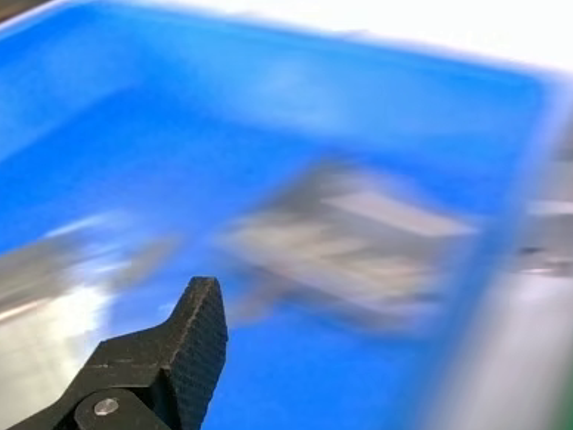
**What's the range from the camera to the surface at (x=486, y=89)? I need it in centimetres. Leave out the unit.**
39.9

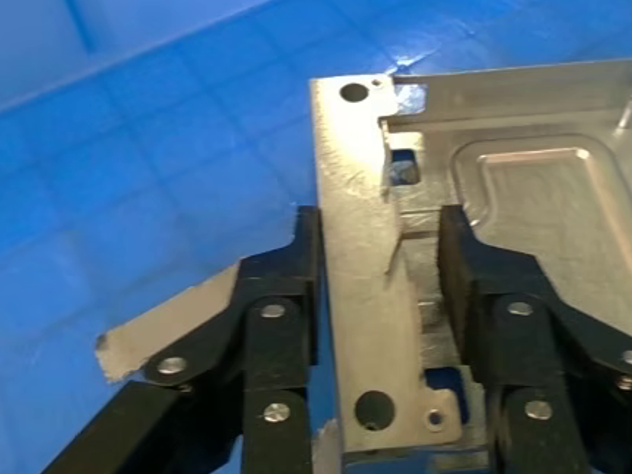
**What's the range from the camera to the surface at (x=437, y=19)? I need it in centimetres. Leave out the unit.**
32.6

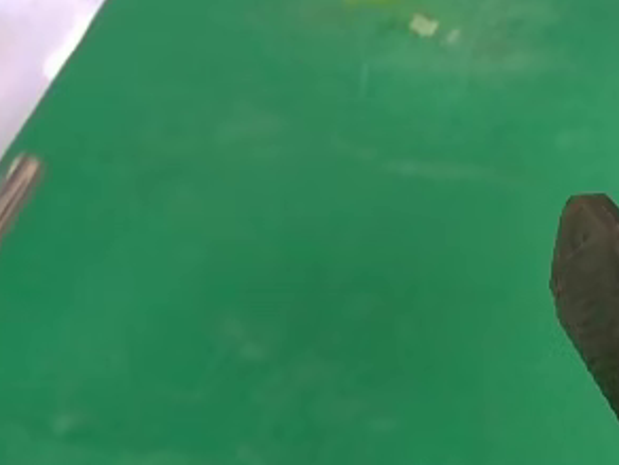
**What's the range from the camera to the surface at (x=454, y=325)? I need it in centimetres. Leave out the unit.**
39.9

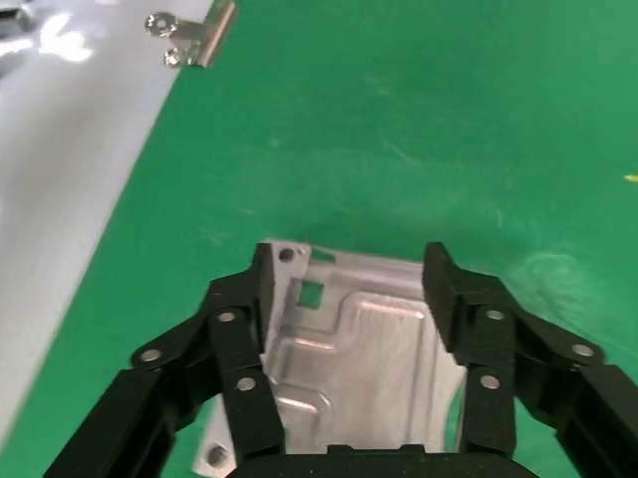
**What's the range from the camera to the surface at (x=295, y=23)? I need it in centimetres. Leave out the unit.**
32.4

